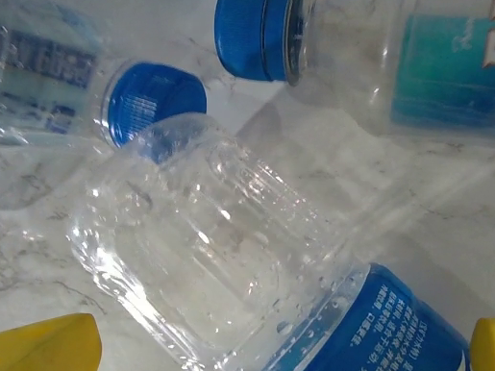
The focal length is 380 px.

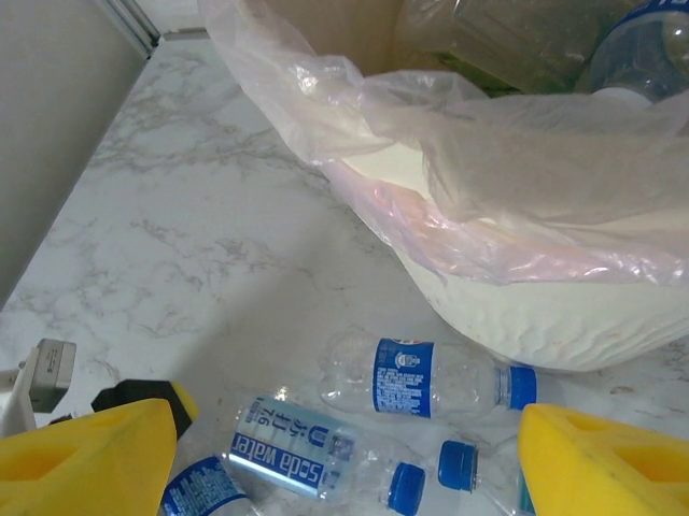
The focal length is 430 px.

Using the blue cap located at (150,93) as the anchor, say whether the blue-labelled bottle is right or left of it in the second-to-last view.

right

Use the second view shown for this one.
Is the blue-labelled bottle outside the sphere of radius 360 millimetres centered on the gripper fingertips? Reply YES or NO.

NO

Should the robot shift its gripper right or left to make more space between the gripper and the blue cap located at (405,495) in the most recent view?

left

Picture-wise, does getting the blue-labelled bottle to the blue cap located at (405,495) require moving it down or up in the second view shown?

down

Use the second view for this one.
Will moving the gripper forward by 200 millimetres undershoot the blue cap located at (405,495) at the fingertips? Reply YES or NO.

NO

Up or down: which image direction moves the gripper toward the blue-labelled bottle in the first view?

up

